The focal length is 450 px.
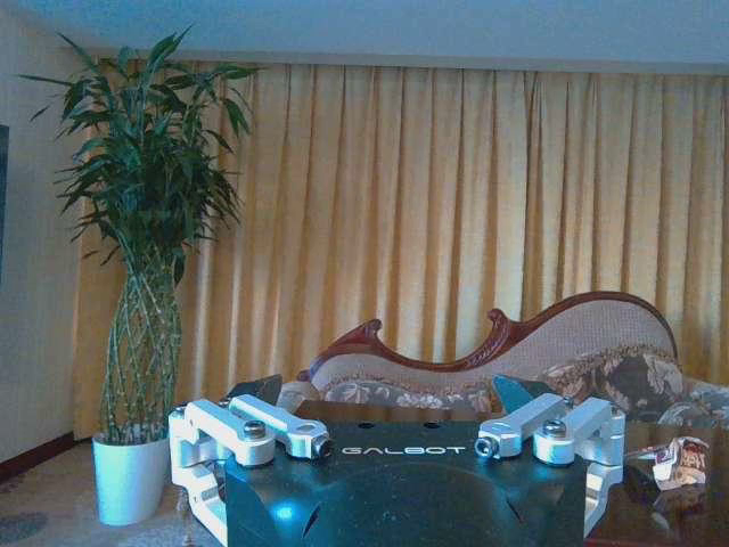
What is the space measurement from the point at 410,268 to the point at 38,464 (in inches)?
90.32

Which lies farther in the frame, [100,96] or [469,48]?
[469,48]

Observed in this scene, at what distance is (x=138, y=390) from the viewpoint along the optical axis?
2027 millimetres

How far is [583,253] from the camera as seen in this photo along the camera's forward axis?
102.08 inches

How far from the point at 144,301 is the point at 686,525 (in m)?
1.965

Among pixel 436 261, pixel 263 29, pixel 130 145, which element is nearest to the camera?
pixel 130 145

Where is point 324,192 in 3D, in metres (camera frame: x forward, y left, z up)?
(2.647, 0.252, 0.510)

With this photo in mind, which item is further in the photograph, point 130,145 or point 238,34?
point 238,34

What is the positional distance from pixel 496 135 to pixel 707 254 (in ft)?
4.569

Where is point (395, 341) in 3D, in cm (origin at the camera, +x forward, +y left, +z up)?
(260.7, -16.8, -36.4)

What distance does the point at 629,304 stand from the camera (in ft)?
6.579

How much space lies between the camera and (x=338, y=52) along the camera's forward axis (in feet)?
7.996

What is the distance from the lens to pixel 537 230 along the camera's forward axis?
260.4 cm

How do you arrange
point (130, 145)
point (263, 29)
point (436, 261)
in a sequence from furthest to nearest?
point (436, 261), point (263, 29), point (130, 145)

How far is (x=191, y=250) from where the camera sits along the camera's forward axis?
101.03 inches

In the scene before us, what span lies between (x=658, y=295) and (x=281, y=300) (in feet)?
7.158

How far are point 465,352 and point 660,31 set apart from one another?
1.819 meters

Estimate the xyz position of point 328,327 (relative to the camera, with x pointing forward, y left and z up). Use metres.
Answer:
(2.633, 0.224, -0.288)

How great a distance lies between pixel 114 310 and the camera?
2627 mm

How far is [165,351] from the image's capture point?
6.869 ft

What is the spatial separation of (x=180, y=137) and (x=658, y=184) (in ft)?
8.658

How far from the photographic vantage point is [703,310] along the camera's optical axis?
2545mm
